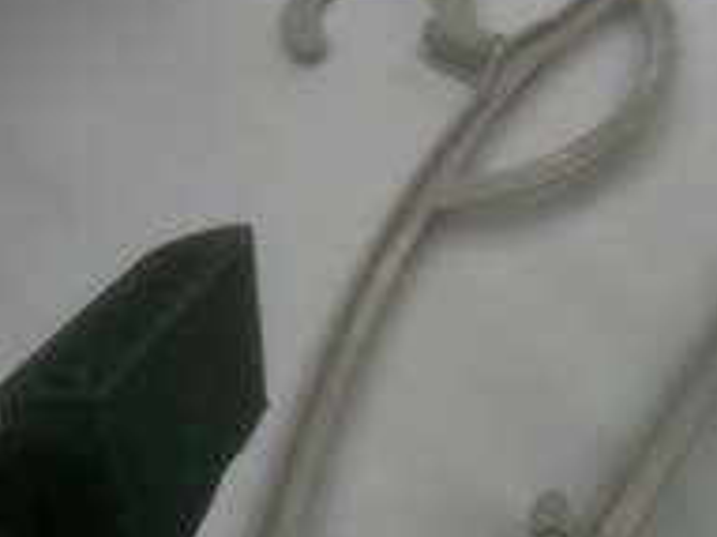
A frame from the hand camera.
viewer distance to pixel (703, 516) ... 17 cm
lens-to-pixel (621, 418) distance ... 19 cm
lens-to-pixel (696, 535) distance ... 17 cm
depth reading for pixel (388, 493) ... 19 cm
